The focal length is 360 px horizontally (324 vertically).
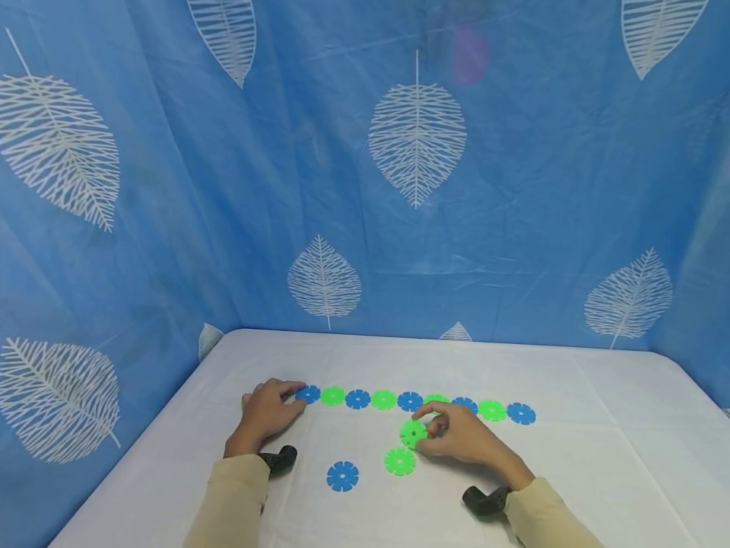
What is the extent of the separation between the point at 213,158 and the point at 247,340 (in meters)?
0.458

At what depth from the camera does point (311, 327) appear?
85.7cm

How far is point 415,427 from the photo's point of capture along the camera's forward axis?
58.7 cm

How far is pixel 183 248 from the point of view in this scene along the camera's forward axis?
714 mm

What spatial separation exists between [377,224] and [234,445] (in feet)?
1.586

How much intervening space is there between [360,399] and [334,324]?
0.750 ft

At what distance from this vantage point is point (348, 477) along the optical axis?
53.4 cm

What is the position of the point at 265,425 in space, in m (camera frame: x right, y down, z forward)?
(-0.159, 0.271, 0.571)

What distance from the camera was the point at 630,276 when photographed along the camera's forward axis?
2.215 feet

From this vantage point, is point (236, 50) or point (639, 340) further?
point (639, 340)

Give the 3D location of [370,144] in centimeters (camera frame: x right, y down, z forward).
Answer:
(1.0, -25.1, 62.4)

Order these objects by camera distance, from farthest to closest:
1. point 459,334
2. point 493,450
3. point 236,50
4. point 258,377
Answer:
point 459,334, point 258,377, point 236,50, point 493,450

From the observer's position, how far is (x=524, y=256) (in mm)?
703

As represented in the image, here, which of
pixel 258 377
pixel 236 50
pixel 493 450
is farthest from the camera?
pixel 258 377

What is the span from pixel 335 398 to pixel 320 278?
276 millimetres

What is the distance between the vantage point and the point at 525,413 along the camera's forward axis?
626 mm

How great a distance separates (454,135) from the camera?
60.9 cm

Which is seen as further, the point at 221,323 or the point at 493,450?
the point at 221,323

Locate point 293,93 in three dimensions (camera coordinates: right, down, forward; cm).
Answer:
(-12.0, -33.7, 59.9)

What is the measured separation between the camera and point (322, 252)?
29.52 inches

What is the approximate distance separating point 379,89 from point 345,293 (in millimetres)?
443

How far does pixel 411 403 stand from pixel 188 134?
0.671 meters
